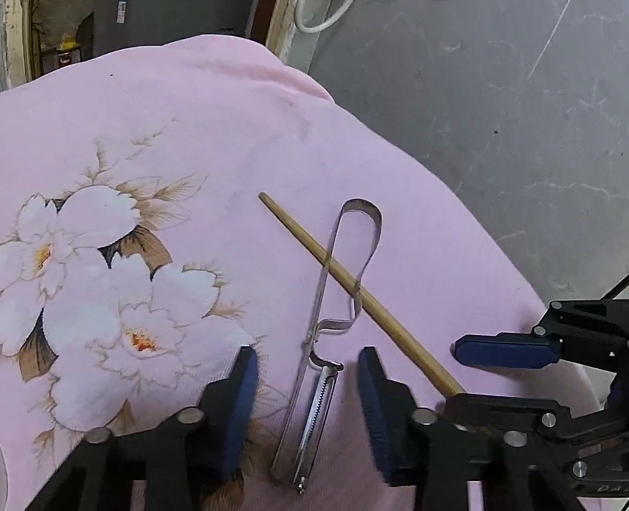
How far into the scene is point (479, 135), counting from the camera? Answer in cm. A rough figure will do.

Maybe 64 centimetres.

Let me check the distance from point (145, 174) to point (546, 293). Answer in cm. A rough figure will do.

It's about 85 centimetres.

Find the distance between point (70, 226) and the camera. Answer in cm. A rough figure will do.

Looks like 13 centimetres.

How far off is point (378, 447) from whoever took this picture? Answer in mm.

73 millimetres, roughly.

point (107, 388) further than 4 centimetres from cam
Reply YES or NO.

YES.

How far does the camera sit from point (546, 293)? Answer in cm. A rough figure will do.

That's 65 centimetres.

